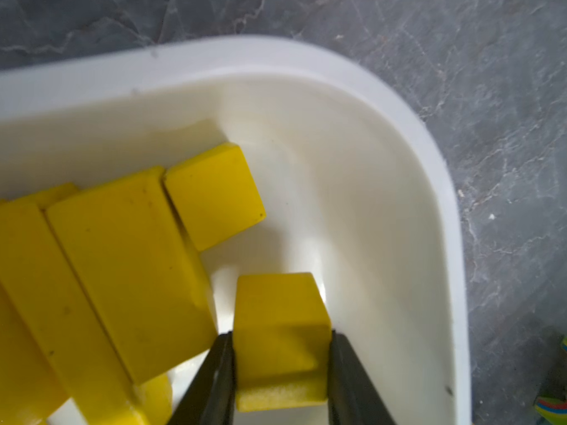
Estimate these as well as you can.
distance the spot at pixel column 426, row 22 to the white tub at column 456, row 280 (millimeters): 111
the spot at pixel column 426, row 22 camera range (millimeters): 122
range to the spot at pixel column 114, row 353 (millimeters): 85
